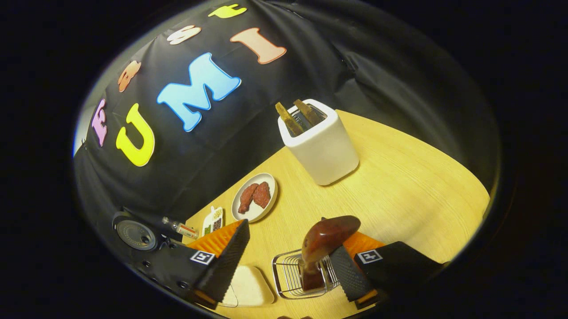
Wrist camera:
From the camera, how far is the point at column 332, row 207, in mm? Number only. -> 277
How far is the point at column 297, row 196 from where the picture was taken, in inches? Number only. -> 14.2
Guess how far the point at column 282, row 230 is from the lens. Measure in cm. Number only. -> 30.4
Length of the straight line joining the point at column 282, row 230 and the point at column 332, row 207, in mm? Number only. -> 133
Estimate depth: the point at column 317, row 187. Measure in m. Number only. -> 0.341
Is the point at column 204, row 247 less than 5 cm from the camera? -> nope
